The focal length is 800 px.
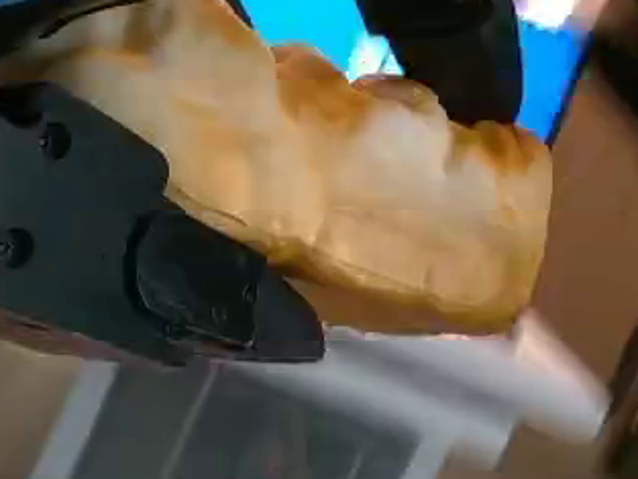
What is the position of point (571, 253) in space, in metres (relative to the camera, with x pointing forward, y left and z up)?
(3.584, -1.144, -0.064)

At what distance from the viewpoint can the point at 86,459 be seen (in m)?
1.15

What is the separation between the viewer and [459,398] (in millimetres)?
1065

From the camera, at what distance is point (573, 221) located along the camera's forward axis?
356.6 centimetres

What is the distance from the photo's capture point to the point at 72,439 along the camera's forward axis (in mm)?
1147

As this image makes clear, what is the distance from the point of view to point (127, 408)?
1.13 m

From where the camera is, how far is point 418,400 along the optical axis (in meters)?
1.07

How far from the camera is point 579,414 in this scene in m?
1.06

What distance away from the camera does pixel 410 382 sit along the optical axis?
3.477 feet

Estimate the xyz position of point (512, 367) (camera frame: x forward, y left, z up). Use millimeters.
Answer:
(1058, -255, -167)

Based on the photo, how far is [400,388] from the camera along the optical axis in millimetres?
1064
